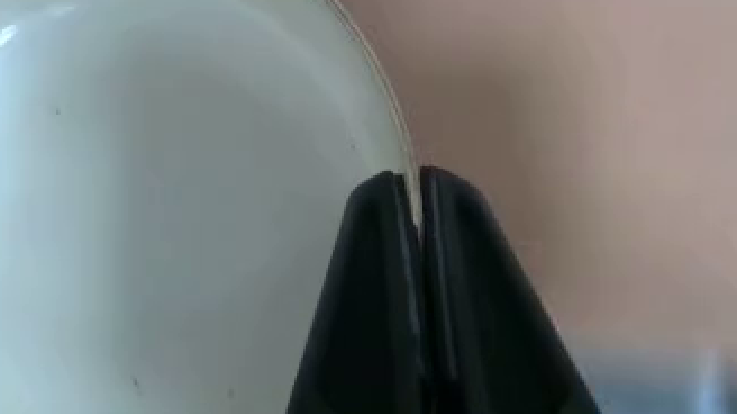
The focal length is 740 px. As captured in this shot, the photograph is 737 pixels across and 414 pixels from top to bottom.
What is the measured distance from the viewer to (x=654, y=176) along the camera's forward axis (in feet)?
0.516

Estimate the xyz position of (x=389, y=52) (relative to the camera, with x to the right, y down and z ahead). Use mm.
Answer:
(5, -36, 174)

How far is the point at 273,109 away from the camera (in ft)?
0.509

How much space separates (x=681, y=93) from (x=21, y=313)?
0.506 feet

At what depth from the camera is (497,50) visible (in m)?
0.169

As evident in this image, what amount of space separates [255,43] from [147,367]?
0.074 meters

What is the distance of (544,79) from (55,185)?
113 millimetres

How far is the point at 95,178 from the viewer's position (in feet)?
0.545

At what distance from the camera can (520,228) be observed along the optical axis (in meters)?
0.160

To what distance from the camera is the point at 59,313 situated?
0.165m

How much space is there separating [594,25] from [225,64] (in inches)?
3.23

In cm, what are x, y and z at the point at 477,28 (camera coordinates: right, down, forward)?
(2.5, -4.1, 17.1)

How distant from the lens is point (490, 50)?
0.170 m

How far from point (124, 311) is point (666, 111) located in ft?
0.414

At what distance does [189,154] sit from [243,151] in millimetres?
13

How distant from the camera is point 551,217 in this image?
15.9cm

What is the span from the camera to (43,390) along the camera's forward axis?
16.2cm

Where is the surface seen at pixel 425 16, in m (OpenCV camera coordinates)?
(0.013, -0.045, 0.174)
